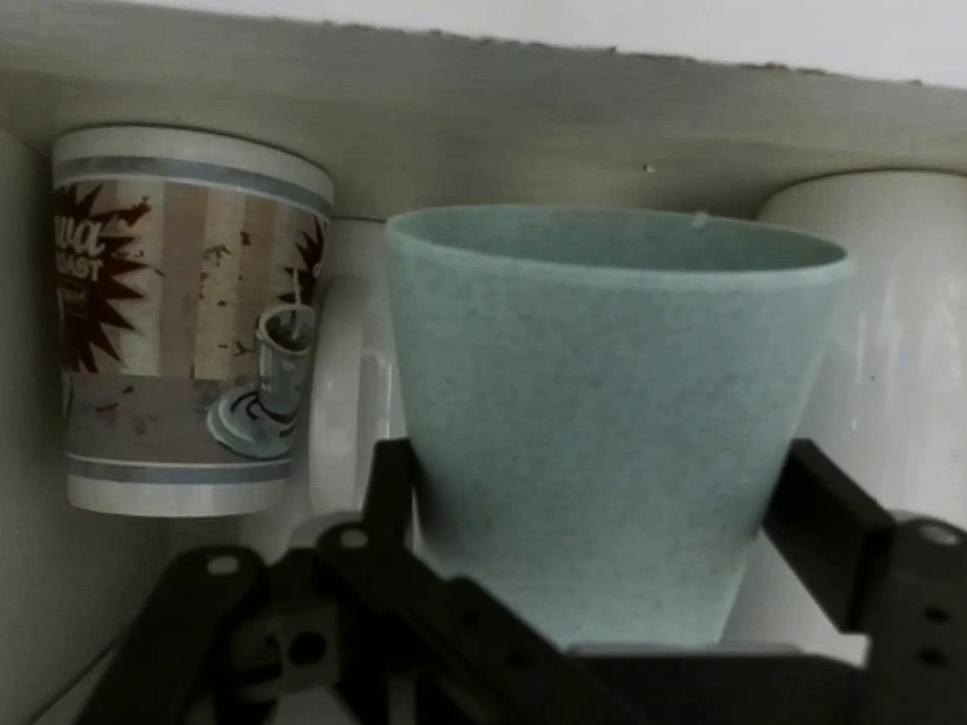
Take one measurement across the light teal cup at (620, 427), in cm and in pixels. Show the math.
Physical size ≈ 6.9 cm
Edge pixels: (406, 419), (792, 435)
Size in the image = sqrt((792 - 406)^2 + (435 - 419)^2) = 386 px
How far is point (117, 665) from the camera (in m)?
0.092
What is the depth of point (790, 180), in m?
0.235
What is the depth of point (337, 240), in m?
0.323
